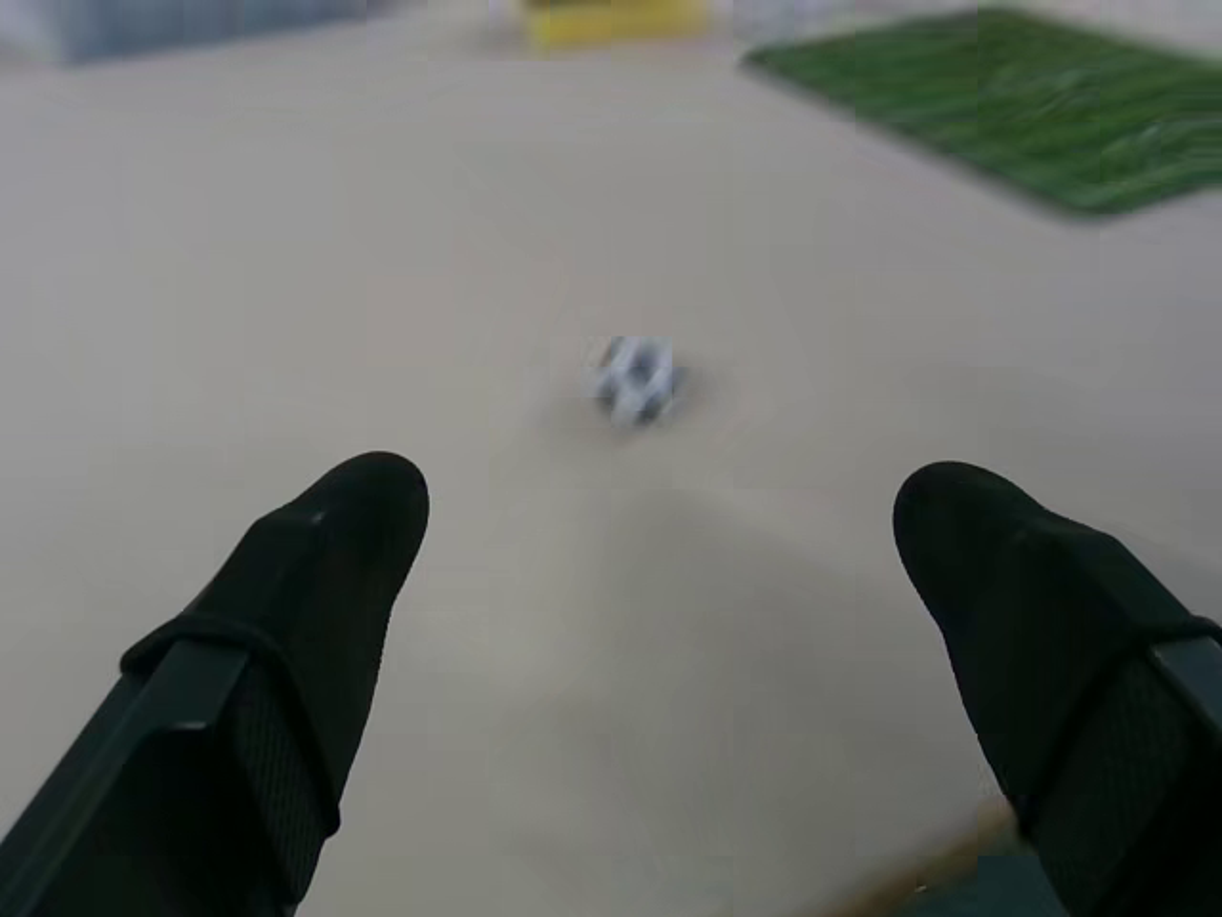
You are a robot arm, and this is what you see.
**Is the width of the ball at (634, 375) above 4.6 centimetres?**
no

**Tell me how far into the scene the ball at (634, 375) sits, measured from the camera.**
20.0 centimetres

